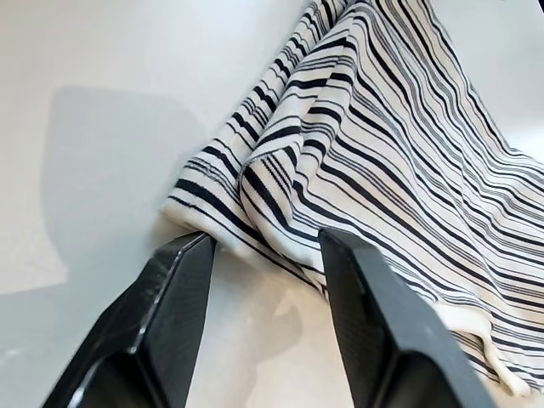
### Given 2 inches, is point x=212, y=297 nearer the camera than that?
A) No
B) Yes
A)

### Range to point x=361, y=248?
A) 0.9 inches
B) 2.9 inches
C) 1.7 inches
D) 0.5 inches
B)

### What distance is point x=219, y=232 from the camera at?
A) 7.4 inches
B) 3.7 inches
B)

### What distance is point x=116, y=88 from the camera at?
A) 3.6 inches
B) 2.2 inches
A)

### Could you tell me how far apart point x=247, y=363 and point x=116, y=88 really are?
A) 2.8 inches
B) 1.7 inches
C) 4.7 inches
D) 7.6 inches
C)

